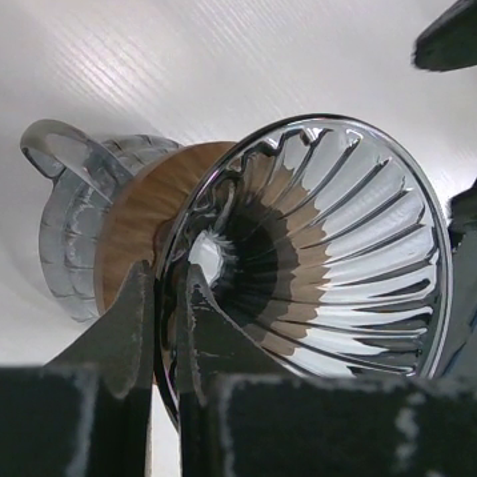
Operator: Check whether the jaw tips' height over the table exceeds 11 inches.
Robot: no
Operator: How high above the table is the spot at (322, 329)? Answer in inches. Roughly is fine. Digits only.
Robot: 5
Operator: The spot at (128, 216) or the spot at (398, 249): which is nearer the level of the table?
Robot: spot at (128, 216)
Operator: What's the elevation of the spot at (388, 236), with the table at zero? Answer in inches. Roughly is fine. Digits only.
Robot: 5
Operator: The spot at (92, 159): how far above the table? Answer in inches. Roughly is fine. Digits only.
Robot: 3
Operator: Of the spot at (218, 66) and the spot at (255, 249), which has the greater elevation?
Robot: spot at (255, 249)
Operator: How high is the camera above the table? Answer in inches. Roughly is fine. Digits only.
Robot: 11
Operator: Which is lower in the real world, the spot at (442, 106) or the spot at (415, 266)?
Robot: spot at (442, 106)
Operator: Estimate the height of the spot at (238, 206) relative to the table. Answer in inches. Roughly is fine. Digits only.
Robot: 5
